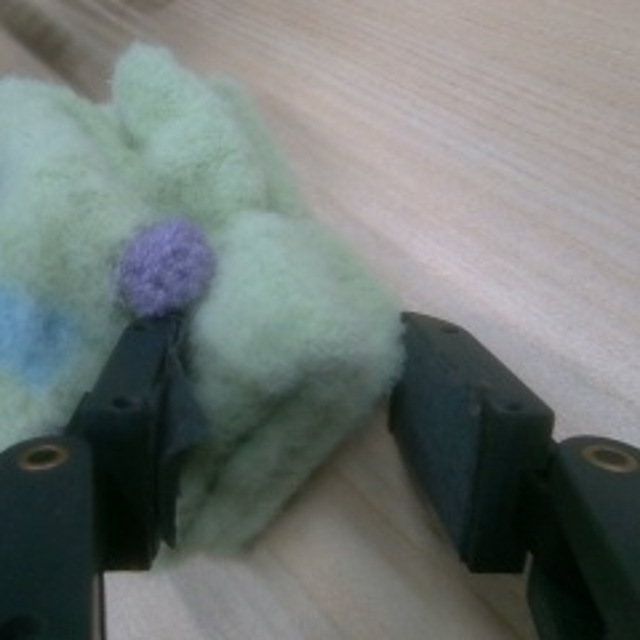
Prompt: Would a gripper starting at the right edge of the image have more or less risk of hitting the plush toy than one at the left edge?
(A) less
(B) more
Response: A

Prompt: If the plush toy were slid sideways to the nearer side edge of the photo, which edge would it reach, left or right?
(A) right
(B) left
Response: B

